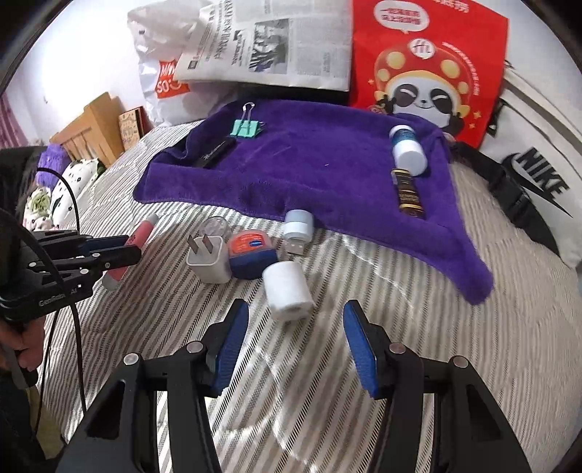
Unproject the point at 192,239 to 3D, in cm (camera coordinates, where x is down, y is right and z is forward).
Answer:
(-0.5, -7.3, 14.7)

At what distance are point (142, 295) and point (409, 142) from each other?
1.038ft

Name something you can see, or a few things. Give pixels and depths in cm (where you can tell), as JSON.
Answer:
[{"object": "clear lid", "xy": [215, 227]}, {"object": "white roll", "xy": [288, 290], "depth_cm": 13.5}, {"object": "white plug adapter", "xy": [209, 260], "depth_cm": 14.9}, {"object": "white USB lamp", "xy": [298, 231], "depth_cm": 16.8}]

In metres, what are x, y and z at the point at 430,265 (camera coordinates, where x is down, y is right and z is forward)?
(0.015, 0.113, 0.163)

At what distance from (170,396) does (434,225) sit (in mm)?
180

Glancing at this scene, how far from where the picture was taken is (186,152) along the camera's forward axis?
245 millimetres

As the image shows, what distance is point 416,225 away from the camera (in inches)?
5.76

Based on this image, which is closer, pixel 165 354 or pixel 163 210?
pixel 165 354

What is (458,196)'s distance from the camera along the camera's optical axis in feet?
0.707

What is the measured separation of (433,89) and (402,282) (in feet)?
0.914

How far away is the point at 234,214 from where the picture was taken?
0.684ft

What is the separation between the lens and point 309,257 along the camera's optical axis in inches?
7.00

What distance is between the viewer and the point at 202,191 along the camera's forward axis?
208 mm

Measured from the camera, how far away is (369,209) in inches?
6.17

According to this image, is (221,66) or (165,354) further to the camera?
(221,66)

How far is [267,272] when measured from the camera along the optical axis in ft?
0.481

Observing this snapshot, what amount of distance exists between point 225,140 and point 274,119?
9.1cm

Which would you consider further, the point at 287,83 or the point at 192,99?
the point at 192,99
